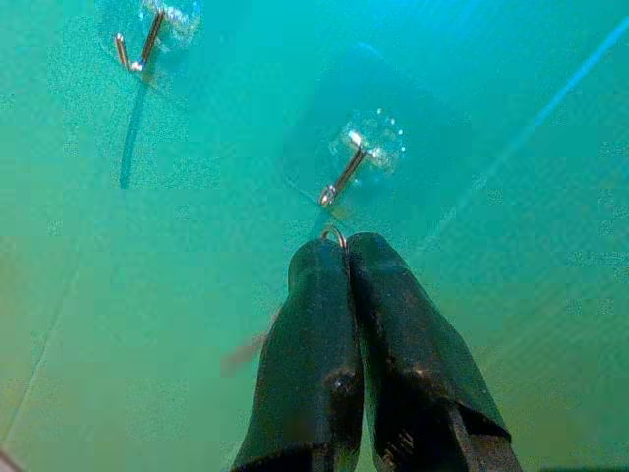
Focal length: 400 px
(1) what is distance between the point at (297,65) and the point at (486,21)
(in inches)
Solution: ~2.5 inches
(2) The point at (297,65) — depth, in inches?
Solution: ~5.6 inches
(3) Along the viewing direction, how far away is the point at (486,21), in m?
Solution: ~0.120 metres
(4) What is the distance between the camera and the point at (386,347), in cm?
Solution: ~6.3 centimetres
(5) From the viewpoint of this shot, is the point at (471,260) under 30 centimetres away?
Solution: yes
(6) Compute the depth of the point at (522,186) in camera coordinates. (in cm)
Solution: ~13.4 centimetres
